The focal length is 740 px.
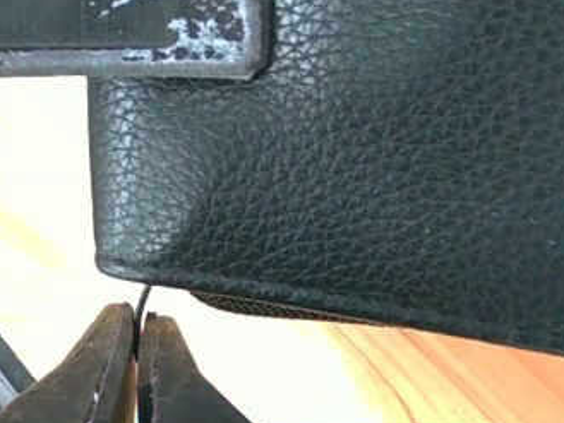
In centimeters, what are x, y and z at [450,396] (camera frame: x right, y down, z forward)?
(3.4, 3.8, 15.6)

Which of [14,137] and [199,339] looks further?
[14,137]

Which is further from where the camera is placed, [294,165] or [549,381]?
[549,381]

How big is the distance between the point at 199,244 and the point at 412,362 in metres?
0.06

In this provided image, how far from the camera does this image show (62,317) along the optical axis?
21.8 cm

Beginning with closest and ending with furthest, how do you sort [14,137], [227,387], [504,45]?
1. [504,45]
2. [227,387]
3. [14,137]

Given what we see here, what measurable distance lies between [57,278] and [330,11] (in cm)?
13.9

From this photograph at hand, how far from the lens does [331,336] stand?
16.9cm

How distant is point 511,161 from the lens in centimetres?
10.8

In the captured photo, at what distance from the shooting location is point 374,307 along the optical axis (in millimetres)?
116

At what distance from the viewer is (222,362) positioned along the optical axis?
0.19 metres

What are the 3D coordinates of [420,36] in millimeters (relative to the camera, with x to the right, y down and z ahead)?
(19, -24, 108)

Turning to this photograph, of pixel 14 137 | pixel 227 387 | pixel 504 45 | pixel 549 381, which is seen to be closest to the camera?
pixel 504 45

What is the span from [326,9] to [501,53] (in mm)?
25

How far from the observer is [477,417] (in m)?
0.15

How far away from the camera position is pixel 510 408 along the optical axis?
0.492ft

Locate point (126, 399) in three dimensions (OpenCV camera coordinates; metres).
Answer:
(-0.022, 0.026, 0.099)

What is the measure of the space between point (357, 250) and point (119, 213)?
0.04 m

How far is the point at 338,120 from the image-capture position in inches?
4.44

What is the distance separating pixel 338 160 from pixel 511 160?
0.02 m

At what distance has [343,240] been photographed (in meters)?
0.12

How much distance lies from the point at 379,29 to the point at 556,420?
84 millimetres

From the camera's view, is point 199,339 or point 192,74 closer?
point 192,74
